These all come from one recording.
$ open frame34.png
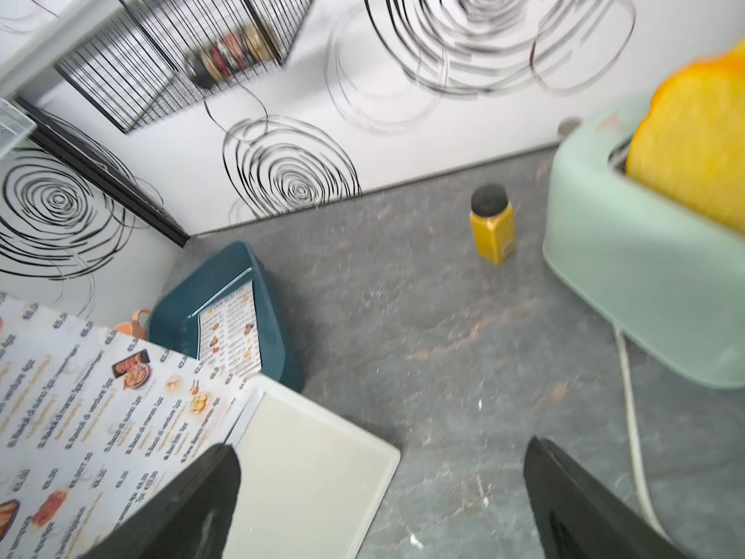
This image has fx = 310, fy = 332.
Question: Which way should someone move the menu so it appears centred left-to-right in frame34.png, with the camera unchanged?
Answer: Right

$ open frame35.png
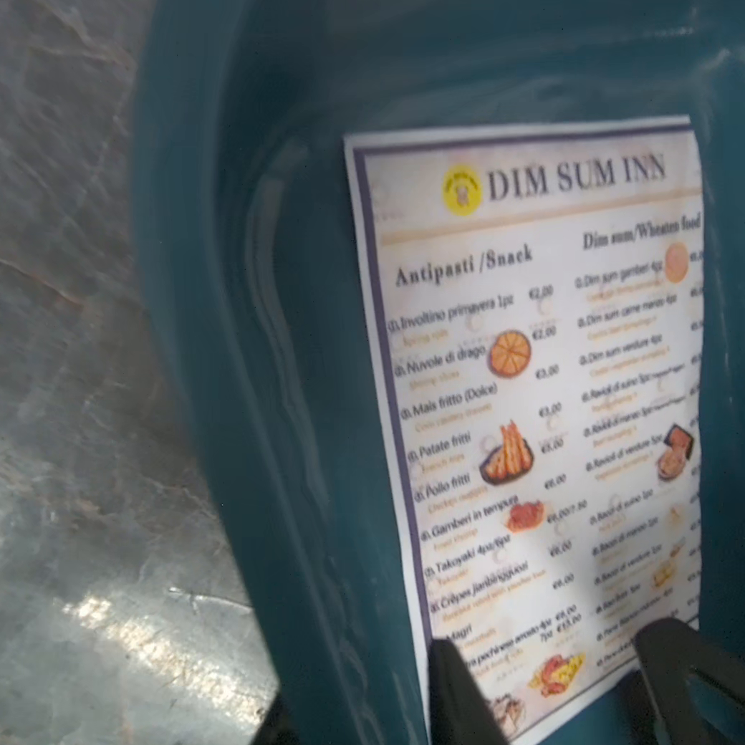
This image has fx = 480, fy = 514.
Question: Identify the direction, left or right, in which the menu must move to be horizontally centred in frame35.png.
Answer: Left

